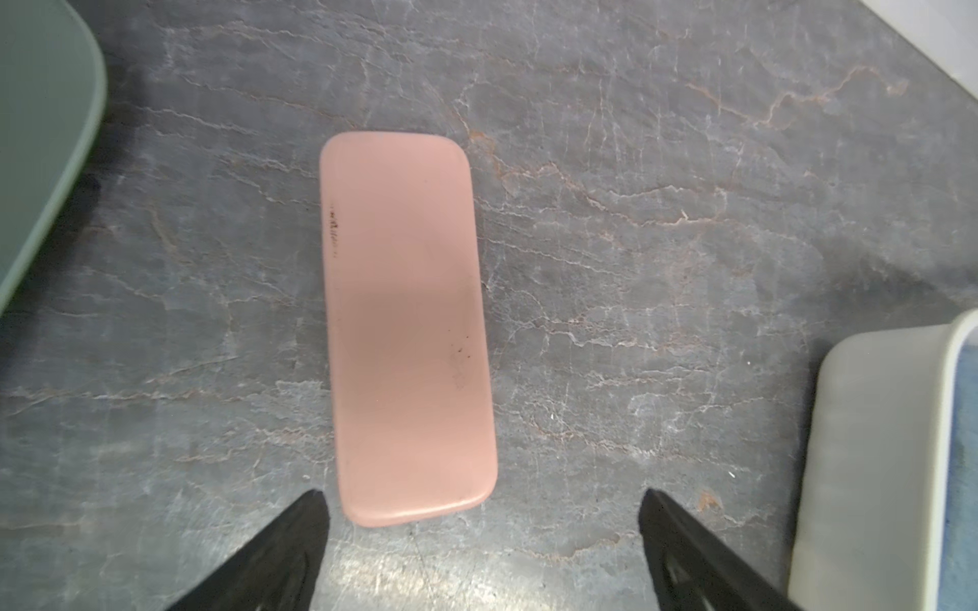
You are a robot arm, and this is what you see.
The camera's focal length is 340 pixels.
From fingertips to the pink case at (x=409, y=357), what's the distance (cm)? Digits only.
7
